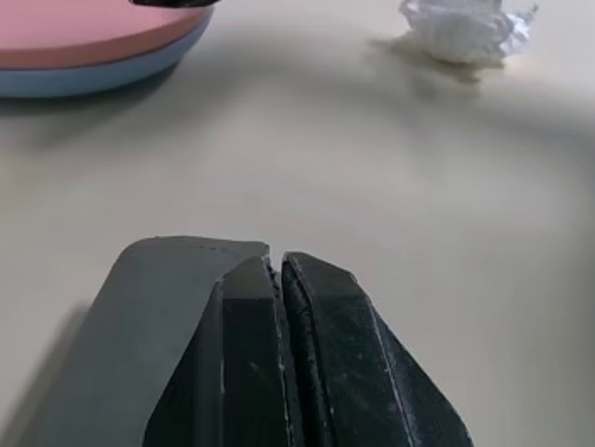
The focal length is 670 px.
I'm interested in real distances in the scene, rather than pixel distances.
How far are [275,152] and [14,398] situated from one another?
0.529 ft

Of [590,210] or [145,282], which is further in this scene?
[590,210]

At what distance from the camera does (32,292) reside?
8.66 inches

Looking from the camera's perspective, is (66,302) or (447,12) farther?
(447,12)

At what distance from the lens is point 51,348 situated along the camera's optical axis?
0.203m

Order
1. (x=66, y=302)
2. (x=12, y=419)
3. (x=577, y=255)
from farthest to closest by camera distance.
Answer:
1. (x=577, y=255)
2. (x=66, y=302)
3. (x=12, y=419)

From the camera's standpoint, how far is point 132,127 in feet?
1.003

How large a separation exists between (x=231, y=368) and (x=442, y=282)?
193 millimetres

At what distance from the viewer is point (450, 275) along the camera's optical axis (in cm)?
25.3

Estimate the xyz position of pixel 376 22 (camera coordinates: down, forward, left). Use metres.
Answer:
(-0.129, 0.435, -0.050)

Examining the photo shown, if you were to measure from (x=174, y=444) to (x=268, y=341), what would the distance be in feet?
0.049

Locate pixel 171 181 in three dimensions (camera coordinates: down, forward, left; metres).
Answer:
(-0.018, 0.278, 0.054)

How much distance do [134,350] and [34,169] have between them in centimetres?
14.1

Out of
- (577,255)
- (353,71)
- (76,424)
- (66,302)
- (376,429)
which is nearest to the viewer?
(376,429)

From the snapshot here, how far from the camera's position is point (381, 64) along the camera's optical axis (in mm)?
390

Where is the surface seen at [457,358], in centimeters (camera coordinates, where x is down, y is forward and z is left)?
(4.4, 22.2, -5.1)

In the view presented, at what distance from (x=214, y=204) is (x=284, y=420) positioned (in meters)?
0.212

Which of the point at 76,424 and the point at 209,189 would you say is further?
the point at 209,189

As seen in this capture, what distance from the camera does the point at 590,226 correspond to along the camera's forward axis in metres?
0.291

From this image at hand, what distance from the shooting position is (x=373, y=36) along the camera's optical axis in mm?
418

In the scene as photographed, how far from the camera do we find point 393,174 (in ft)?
0.989

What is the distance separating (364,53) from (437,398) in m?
0.351

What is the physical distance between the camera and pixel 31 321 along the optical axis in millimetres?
210
